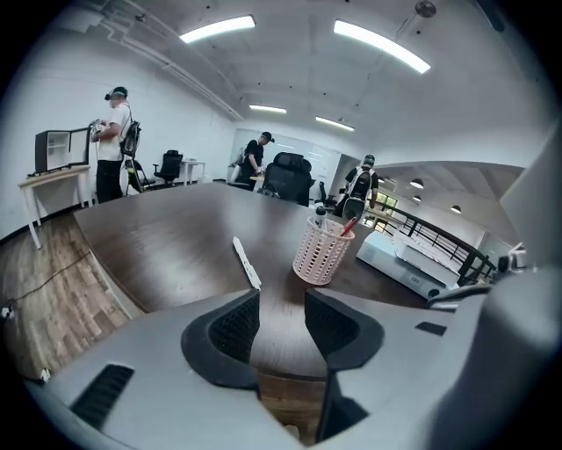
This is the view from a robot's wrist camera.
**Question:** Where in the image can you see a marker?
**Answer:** 247,264

